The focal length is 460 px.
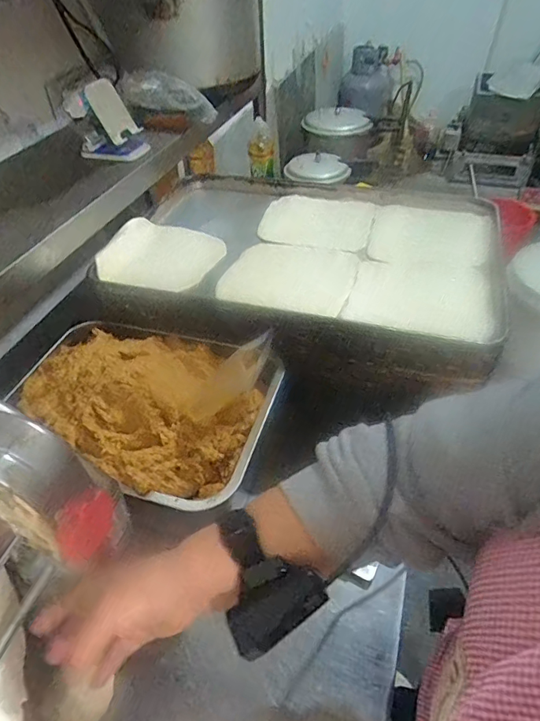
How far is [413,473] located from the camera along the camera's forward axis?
0.324 meters

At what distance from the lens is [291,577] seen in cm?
33.1

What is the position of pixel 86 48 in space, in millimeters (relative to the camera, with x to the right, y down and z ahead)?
(-367, -622, 911)

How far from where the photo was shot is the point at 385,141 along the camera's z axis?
2475mm

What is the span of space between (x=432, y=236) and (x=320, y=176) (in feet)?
4.383

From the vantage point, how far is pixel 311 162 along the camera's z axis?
1.945 m

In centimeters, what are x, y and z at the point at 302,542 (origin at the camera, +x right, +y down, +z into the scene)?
(2.4, 13.6, 34.0)

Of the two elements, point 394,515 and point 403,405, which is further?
point 403,405

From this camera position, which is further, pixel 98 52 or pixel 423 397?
pixel 98 52

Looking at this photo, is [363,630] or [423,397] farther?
[423,397]

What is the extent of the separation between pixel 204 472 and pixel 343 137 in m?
2.098

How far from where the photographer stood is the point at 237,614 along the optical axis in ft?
1.063

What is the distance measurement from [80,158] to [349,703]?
882 millimetres

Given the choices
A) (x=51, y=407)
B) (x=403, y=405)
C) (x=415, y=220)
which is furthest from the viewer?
(x=415, y=220)

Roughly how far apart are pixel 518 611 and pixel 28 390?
1.960ft

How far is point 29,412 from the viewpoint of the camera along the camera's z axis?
0.576 metres

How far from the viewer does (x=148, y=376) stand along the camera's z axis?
59.1 cm

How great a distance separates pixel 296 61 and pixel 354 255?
1812 mm

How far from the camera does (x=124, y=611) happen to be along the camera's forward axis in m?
0.340

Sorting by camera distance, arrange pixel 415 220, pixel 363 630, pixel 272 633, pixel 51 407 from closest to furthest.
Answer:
1. pixel 272 633
2. pixel 363 630
3. pixel 51 407
4. pixel 415 220

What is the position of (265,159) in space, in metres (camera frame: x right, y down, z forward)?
(-0.012, -0.507, 1.151)

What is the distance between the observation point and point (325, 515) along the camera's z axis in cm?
34.0

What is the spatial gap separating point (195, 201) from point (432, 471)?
76.0cm
